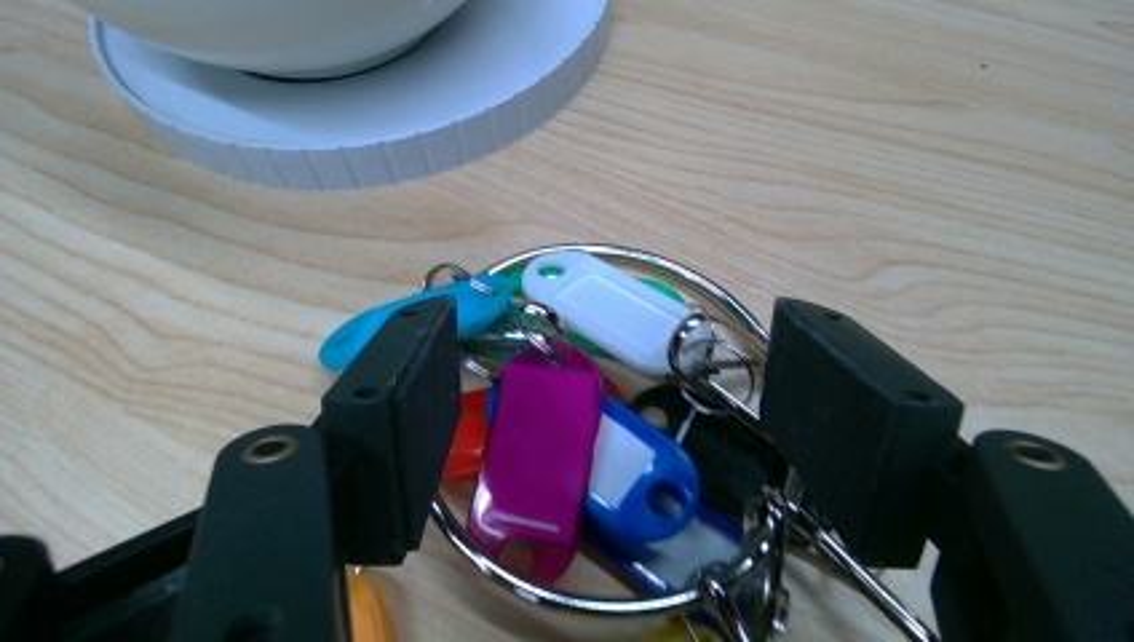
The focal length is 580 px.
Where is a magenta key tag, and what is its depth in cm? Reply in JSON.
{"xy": [525, 514], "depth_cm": 10.6}
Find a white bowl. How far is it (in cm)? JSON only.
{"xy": [290, 38], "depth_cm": 13.1}
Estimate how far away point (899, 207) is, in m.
0.161
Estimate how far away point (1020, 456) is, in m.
0.063
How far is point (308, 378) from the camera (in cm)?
13.7
